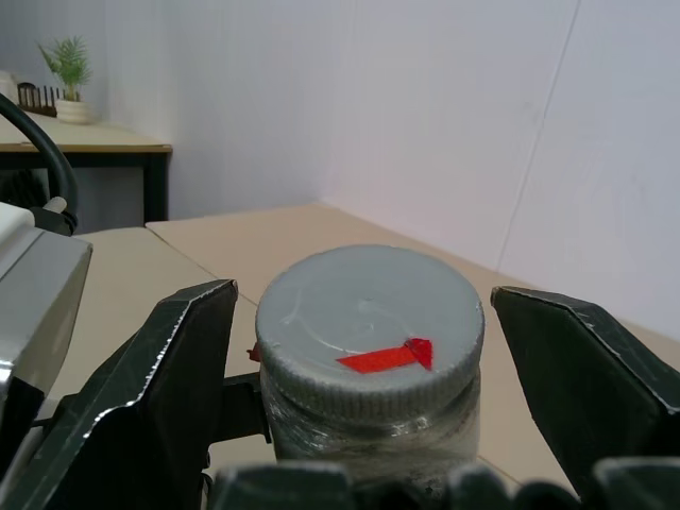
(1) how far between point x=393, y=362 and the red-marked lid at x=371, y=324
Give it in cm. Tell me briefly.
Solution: It comes to 0.9cm.
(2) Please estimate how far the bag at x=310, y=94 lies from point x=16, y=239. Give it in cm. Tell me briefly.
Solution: No bag in view, so I can't say.
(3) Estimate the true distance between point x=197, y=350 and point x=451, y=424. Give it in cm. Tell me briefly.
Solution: Straight line: 4.6cm.
